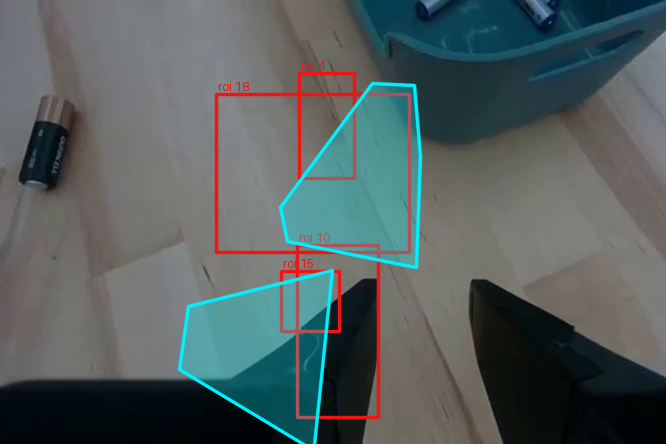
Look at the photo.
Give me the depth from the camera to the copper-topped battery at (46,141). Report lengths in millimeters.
201 mm
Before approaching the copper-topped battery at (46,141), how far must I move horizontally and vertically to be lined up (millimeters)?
left: 181 mm and up: 24 mm
